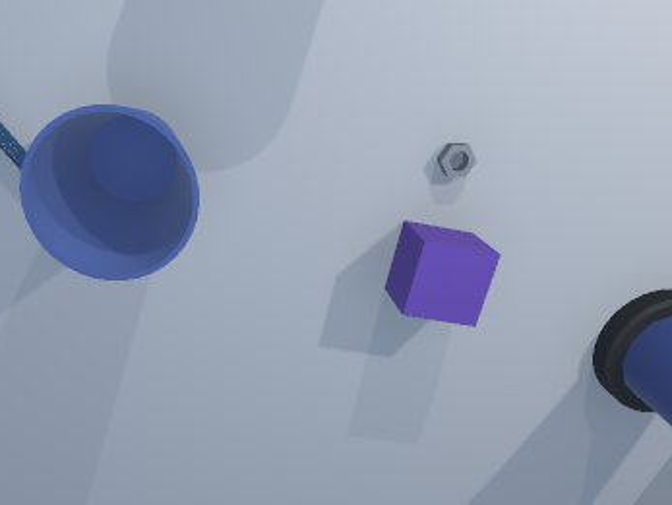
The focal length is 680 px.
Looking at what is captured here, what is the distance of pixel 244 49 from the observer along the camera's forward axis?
406mm

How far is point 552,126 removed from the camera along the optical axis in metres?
0.453

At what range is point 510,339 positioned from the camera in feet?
1.624

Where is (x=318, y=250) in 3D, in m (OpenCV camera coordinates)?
(-0.012, 0.000, 0.450)

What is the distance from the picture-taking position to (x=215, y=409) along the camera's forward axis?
47.2cm

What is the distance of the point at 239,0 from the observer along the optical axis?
0.398 meters

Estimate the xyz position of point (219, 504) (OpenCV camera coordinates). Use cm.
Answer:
(-8.9, 19.5, 49.7)

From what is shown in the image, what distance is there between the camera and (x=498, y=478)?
1.746ft

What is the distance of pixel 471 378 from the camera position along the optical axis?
0.500 m

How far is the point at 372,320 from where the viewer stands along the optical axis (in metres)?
0.472
